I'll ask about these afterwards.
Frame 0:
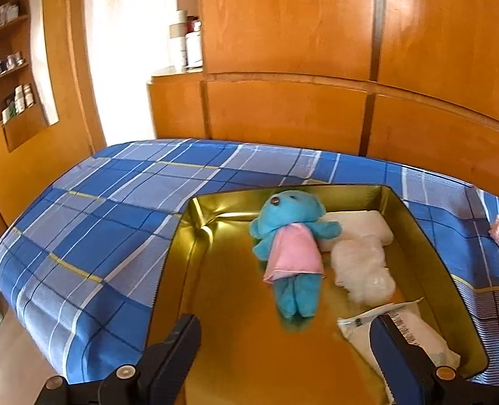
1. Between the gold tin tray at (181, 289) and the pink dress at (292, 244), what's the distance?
About 13.0 centimetres
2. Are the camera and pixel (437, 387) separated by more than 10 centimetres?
No
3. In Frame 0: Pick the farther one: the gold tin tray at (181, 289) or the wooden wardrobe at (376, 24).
The wooden wardrobe
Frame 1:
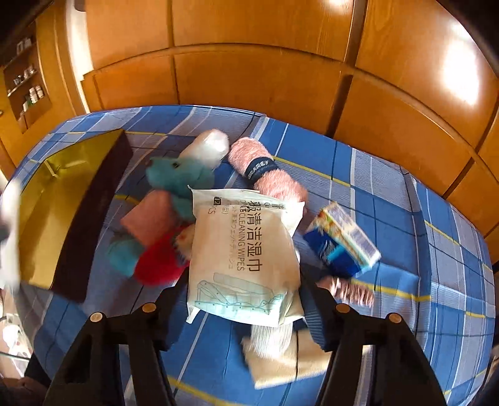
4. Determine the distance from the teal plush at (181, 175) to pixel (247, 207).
About 9.4 centimetres
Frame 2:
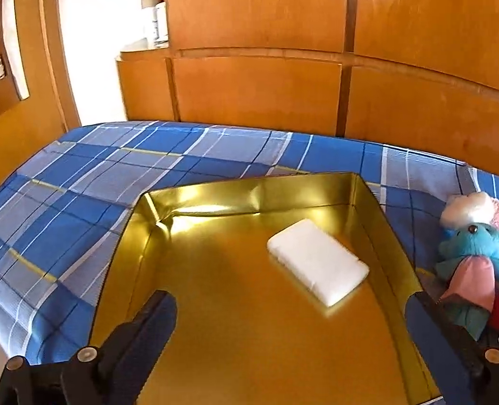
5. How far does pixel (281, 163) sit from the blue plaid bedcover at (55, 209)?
About 39.7 centimetres
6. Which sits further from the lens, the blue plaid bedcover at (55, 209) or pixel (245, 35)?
Pixel (245, 35)
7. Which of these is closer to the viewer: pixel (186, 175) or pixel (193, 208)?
Pixel (193, 208)
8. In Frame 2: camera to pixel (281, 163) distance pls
About 46.3 centimetres
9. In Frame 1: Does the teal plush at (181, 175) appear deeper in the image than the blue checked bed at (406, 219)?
No
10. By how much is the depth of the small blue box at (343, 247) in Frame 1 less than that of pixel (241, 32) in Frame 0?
34.4 centimetres
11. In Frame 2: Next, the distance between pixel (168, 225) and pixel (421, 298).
About 32.7 centimetres
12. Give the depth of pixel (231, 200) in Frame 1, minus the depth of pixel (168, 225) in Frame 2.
-23.8 centimetres
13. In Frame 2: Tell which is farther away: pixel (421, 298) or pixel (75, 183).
Pixel (75, 183)
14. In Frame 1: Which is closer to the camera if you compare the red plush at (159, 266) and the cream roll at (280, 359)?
The cream roll
